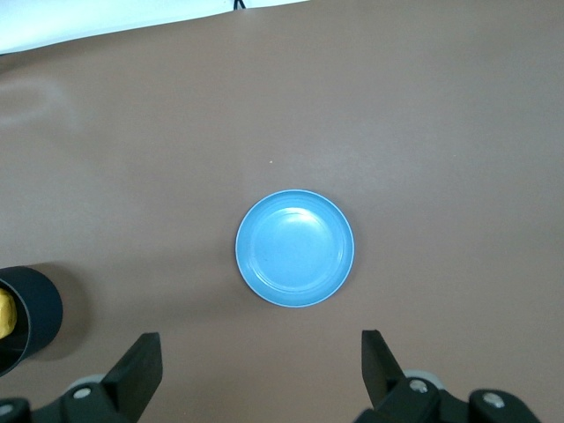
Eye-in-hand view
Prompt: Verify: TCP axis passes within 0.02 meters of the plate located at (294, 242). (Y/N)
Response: N

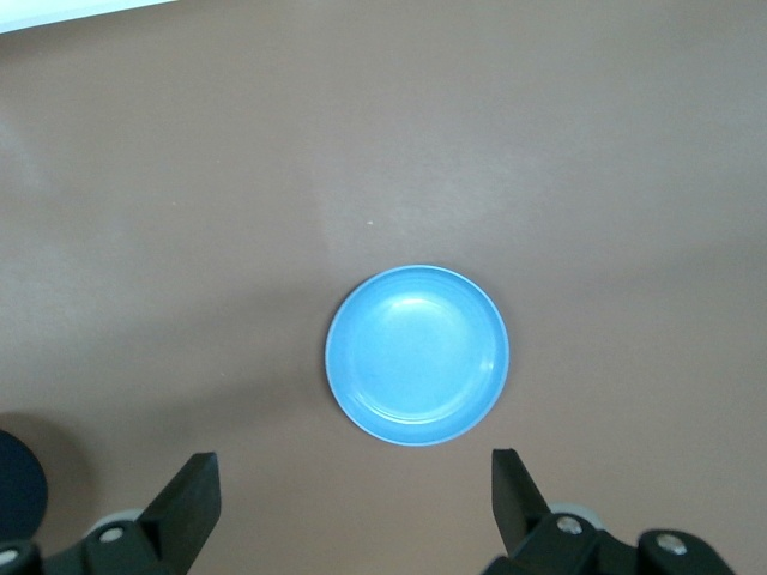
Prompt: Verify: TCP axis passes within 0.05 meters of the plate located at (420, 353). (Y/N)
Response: N

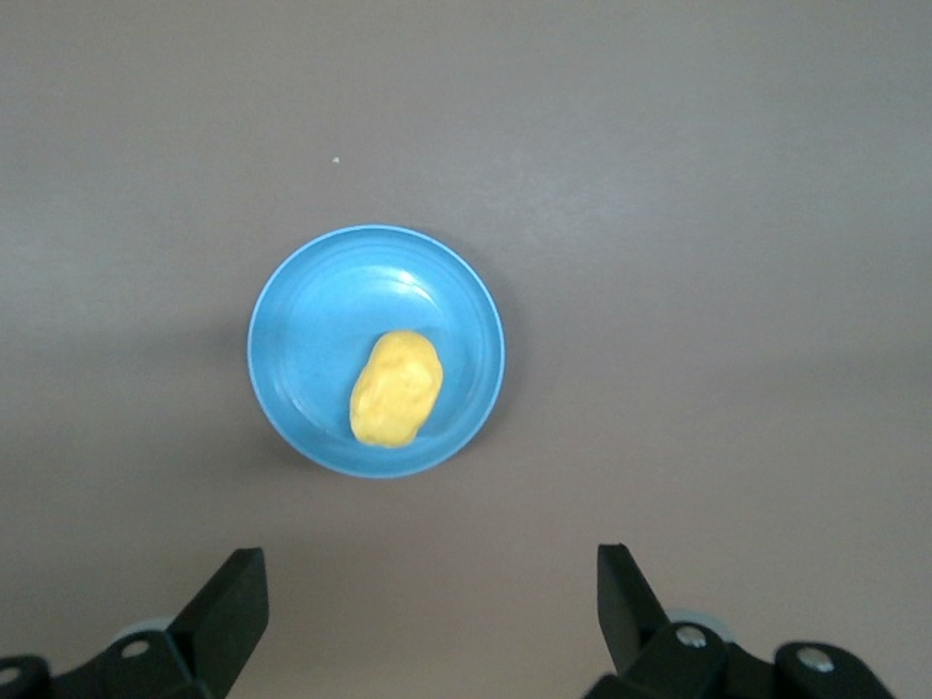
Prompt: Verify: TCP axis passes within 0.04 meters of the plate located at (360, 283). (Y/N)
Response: N

